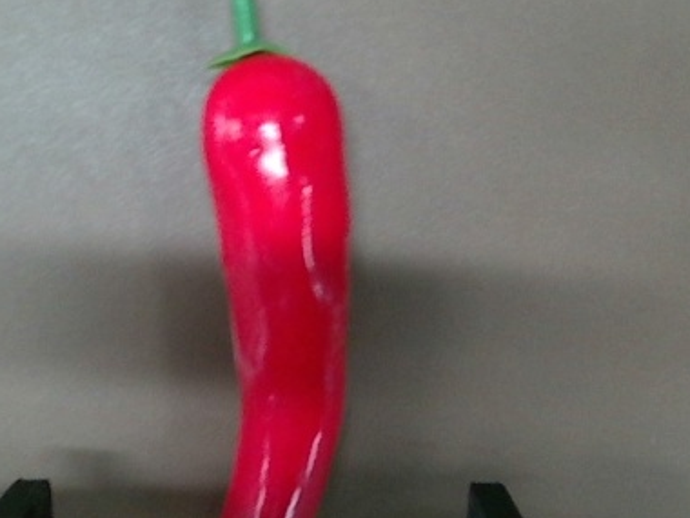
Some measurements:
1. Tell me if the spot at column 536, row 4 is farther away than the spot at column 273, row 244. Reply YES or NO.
YES
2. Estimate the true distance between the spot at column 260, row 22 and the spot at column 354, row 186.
1.8 in
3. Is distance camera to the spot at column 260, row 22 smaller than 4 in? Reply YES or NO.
NO
